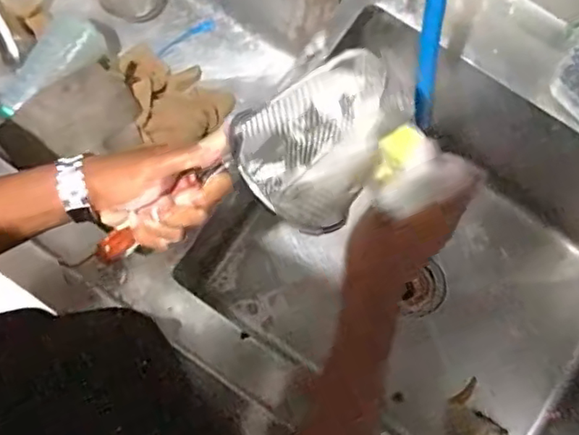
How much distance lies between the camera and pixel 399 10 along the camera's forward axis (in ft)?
2.462

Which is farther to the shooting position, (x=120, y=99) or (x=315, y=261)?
(x=315, y=261)

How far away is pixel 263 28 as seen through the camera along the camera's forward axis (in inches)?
39.86

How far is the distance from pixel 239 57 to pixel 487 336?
0.651 meters

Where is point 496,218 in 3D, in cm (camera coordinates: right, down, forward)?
(35.8, 0.2, 99.1)

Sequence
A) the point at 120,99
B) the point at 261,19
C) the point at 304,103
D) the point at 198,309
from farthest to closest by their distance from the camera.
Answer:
1. the point at 261,19
2. the point at 120,99
3. the point at 198,309
4. the point at 304,103

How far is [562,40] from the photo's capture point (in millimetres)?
745

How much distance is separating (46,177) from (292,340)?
0.590 m

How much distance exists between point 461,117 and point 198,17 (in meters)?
0.493

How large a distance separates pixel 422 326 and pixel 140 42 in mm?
712

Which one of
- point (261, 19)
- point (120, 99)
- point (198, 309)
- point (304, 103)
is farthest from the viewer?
point (261, 19)

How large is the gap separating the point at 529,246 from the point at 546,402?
25.5 centimetres

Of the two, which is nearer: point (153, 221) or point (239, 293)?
point (153, 221)

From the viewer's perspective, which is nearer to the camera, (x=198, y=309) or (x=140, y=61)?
(x=198, y=309)

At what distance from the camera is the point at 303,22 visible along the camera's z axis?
91.9cm

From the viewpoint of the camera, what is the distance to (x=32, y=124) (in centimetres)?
89.3

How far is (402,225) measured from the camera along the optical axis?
1.494 feet

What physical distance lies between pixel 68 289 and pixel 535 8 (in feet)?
2.255

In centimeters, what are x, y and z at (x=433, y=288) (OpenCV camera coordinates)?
(25.1, 12.4, 99.8)

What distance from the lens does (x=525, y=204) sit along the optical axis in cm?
99.1

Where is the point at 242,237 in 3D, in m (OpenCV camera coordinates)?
(-0.078, 0.033, 0.958)

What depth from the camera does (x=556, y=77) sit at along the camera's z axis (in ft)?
2.384

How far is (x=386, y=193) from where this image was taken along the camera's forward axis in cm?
44.7
